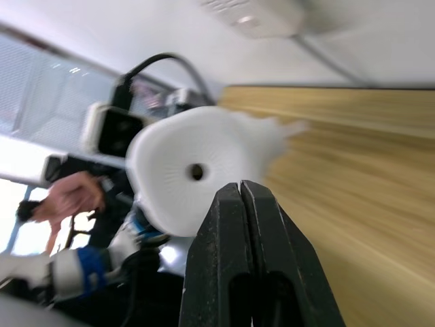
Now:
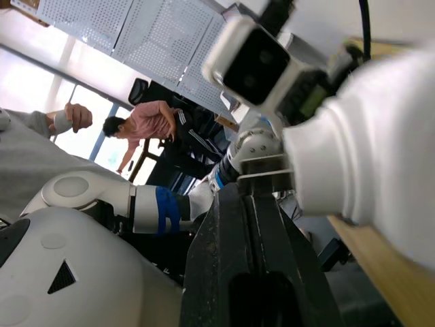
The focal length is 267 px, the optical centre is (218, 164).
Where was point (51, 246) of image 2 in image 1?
out of view
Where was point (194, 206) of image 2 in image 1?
[116, 255]
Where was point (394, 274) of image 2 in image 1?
hidden
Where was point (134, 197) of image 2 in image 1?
[54, 263]
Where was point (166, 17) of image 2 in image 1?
[70, 91]
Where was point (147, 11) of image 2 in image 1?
[48, 88]
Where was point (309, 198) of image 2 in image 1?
moved
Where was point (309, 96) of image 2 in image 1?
hidden
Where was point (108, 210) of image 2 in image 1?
[26, 284]
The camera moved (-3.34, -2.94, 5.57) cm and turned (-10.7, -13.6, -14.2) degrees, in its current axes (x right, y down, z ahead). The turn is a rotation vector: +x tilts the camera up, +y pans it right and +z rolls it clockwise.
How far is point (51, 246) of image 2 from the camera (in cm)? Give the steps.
Match in image 1: out of view, so can't triangulate
Depth by eye ≈ 23.2 cm
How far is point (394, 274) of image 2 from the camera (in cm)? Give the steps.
Match in image 1: hidden, so can't triangulate
Depth by eye ≈ 32.9 cm
